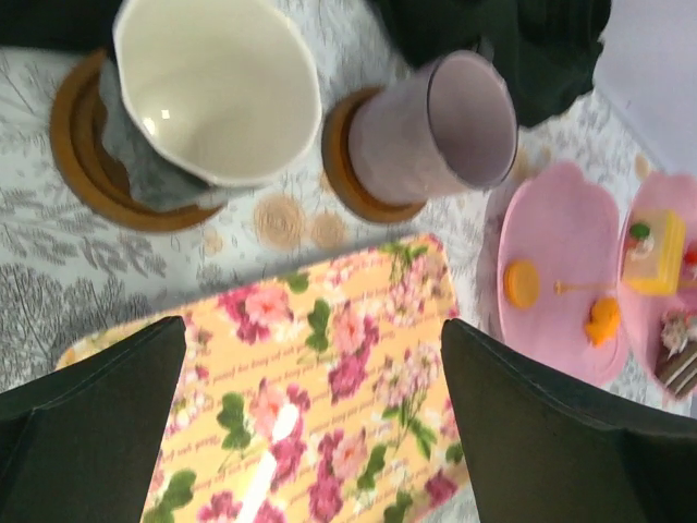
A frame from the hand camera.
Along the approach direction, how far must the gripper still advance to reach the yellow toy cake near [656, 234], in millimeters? That'd be 178 millimeters.
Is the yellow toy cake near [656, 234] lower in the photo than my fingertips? No.
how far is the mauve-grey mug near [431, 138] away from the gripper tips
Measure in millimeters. It measures 171 millimeters.
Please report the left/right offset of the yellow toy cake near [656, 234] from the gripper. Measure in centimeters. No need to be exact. For the yellow toy cake near [656, 234]: 27 centimeters to the right.
